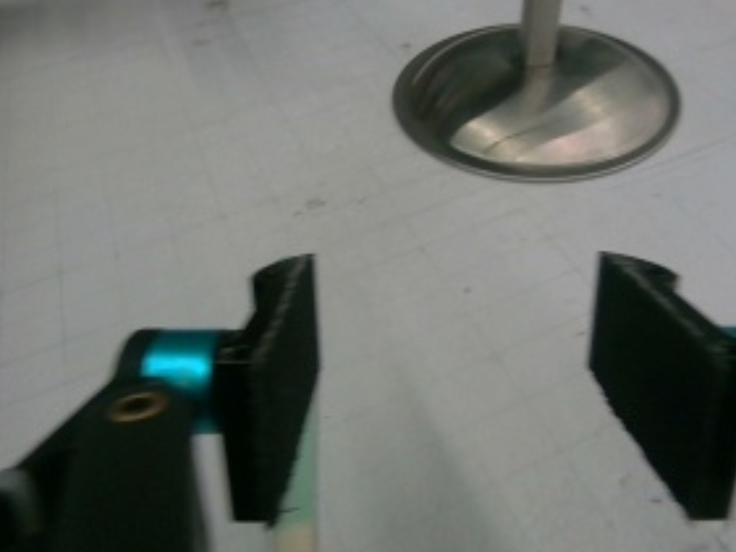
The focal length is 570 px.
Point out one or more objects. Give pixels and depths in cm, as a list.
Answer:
- spatula (297, 545): 16.3 cm

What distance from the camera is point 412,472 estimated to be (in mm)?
173

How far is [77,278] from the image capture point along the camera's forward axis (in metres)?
0.243

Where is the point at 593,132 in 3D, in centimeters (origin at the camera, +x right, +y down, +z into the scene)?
(10.6, -6.8, 26.3)

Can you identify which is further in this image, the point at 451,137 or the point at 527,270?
the point at 451,137

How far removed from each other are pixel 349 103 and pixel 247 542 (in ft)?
0.741

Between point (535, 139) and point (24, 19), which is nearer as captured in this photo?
point (535, 139)

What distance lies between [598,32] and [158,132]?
259 mm

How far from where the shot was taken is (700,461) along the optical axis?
0.071 m

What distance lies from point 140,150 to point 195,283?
0.106 m

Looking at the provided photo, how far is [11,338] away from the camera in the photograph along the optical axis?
226 mm

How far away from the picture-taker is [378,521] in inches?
6.49

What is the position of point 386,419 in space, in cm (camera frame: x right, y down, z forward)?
(0.6, 4.7, 18.6)

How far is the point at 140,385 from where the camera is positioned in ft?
0.228

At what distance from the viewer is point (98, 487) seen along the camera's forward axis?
2.16 inches

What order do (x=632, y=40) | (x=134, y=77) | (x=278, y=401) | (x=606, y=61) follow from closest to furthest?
(x=278, y=401), (x=606, y=61), (x=632, y=40), (x=134, y=77)

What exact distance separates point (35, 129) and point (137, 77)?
6.6cm

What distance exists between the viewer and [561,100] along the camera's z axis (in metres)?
0.279
